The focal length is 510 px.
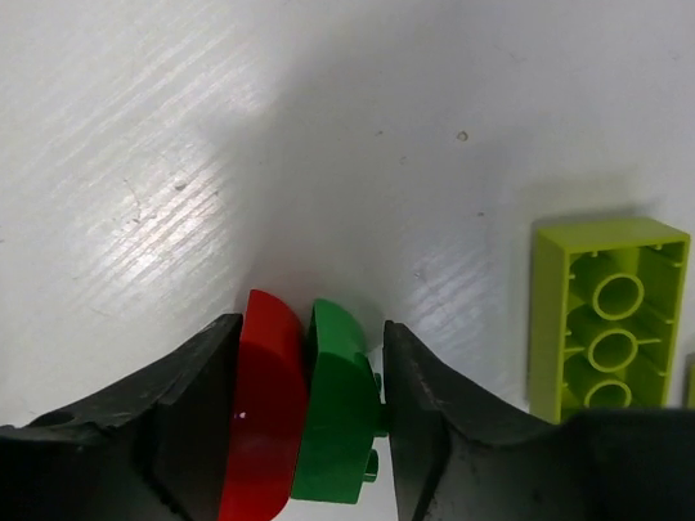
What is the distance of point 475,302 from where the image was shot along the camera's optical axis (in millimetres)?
154

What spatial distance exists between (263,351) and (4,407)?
10.1 centimetres

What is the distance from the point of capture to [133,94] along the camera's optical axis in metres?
0.13

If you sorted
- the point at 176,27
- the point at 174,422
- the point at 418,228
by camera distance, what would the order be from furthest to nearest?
the point at 418,228 → the point at 176,27 → the point at 174,422

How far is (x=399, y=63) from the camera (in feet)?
0.43

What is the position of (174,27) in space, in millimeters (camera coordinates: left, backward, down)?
(43, -125, -58)

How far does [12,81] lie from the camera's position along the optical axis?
0.416ft

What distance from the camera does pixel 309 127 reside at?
135 mm

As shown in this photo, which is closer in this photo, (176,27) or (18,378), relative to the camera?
(176,27)

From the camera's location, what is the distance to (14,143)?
13.2 centimetres

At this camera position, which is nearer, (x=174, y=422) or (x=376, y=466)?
(x=174, y=422)

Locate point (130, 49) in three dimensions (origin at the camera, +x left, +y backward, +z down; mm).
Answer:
(55, -126, -53)

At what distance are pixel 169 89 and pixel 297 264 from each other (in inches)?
2.27

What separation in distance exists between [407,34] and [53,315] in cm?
12.9

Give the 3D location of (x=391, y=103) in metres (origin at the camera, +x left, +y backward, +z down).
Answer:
(-0.012, -0.134, -0.041)

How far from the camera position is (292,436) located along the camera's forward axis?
0.416 feet

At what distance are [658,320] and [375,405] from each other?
3.14 inches

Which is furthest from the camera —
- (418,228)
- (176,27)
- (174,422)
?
(418,228)

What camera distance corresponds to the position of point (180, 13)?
0.12m

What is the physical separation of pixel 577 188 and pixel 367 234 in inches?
2.37

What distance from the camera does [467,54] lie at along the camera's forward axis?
0.13 metres

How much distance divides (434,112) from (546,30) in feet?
0.11

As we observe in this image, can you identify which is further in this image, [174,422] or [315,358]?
[315,358]
